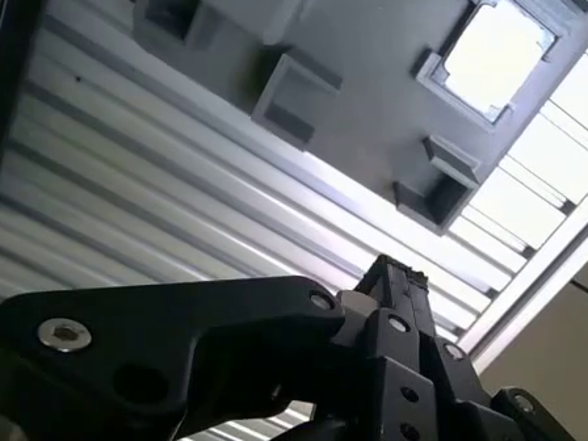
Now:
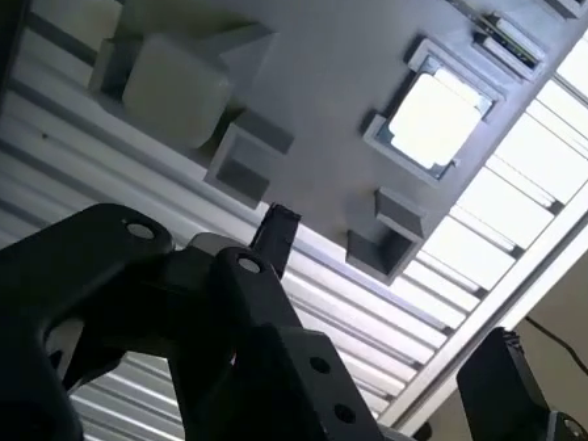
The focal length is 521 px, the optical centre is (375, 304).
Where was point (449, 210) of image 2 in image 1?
[500, 160]
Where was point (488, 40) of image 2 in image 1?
out of view
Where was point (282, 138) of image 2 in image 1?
[332, 77]
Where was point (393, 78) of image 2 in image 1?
[449, 12]
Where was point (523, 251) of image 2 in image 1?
[574, 206]
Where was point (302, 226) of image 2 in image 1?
[346, 177]
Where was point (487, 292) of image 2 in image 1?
[535, 251]
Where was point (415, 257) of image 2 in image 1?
[461, 213]
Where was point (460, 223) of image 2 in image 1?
[509, 176]
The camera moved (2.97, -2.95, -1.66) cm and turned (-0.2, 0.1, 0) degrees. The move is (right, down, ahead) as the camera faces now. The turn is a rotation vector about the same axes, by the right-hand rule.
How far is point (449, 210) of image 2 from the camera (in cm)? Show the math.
In image 1: (500, 160)
Lens distortion: small
With the camera's turn undone = (500, 160) rotated by (0.2, -0.1, 0) degrees = (499, 158)
Disparity in y = 158 - 210 = -52 px
Pixels from centre = 158 - 304 = -146 px
Depth = (focal length * move down - pixels from centre * move ahead) / disparity = (521 * (-2.95) - (-146) * (-1.66)) / (-52) = (-1536.95 - 242.36) / (-52) = -1779.31 / (-52) = 34.2 cm
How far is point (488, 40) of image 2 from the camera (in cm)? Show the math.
In image 1: out of view, so can't triangulate
Estimated depth: about 26.6 cm
